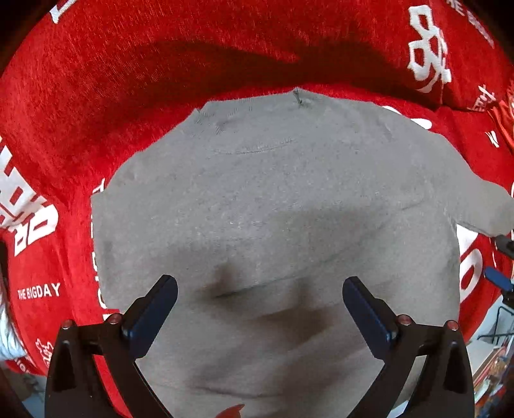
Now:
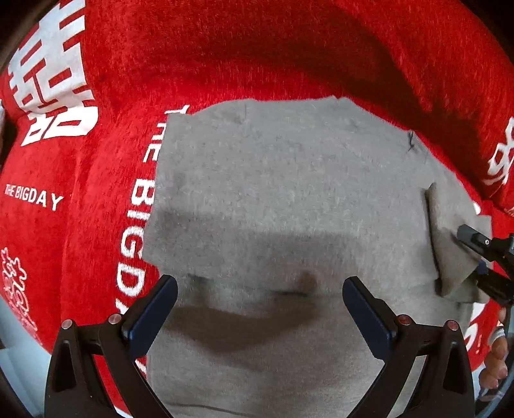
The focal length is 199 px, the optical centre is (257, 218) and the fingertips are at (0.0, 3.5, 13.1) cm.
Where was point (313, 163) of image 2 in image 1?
[190, 185]
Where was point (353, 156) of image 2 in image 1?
[229, 156]
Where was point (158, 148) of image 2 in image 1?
[92, 227]
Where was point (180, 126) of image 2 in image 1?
[98, 206]
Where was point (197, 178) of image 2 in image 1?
[116, 240]
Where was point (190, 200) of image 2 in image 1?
[116, 258]
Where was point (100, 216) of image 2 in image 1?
[84, 288]
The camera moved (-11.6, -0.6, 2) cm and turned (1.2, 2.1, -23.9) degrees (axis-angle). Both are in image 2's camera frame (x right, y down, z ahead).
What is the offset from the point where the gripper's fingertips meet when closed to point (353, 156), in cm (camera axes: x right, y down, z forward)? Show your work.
Match in image 1: (229, 156)
Lens distortion: too large to triangulate
Depth by eye ≈ 18.9 cm
Right of the camera ≈ 10.3 cm
Down from the camera ≈ -6.7 cm
From the fingertips = (right, down, depth) − fingertips = (10.3, -6.7, 18.9) − (0.0, 3.5, 13.1) = (10.3, -10.2, 5.8) cm
Between the fingers? no
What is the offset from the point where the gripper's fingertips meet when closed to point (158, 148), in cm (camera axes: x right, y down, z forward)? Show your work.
Match in image 1: (92, 227)
Lens distortion: too large to triangulate
Depth by eye ≈ 18.4 cm
Right of the camera ≈ -10.6 cm
Down from the camera ≈ -7.5 cm
From the fingertips = (right, down, depth) − fingertips = (-10.6, -7.5, 18.4) − (0.0, 3.5, 13.1) = (-10.6, -11.0, 5.3) cm
Between the fingers? no
